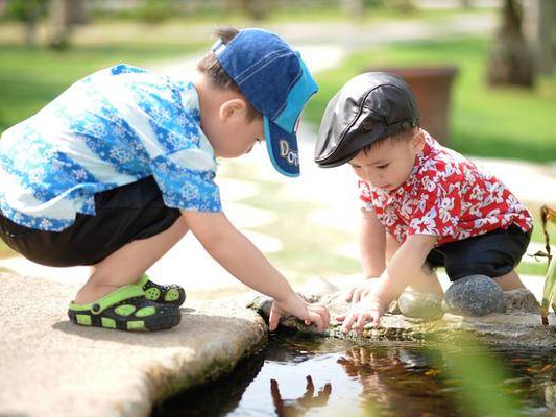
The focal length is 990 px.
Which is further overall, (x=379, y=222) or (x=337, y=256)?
(x=337, y=256)

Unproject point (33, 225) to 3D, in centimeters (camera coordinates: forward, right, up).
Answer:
(272, -67, -5)

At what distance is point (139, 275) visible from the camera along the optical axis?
9.37ft

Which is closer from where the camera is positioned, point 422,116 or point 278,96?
point 278,96

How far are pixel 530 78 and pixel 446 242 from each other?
11144 mm

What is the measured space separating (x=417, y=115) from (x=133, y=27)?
86.6 feet

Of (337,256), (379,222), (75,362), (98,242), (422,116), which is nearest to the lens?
(75,362)

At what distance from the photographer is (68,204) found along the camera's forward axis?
2.68 m

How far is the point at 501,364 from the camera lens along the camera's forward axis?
281cm

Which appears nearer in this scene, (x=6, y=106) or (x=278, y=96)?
(x=278, y=96)

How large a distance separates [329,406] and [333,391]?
0.40ft

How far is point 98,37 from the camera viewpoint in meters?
24.3

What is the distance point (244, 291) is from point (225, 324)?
39.5 inches

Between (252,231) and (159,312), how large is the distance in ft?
7.91

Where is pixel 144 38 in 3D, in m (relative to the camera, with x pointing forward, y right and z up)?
(23.65, -3.19, 4.07)

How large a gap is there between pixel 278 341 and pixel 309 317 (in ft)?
1.00

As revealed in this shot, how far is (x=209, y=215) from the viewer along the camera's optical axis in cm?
265

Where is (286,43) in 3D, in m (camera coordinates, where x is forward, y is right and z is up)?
(2.87, 0.02, 0.48)

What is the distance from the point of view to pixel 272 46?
281 centimetres

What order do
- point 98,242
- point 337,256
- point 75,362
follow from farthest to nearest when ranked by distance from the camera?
point 337,256
point 98,242
point 75,362

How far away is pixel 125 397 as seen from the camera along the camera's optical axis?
2.08 metres

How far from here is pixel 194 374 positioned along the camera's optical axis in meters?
2.48

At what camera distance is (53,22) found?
26.0 m
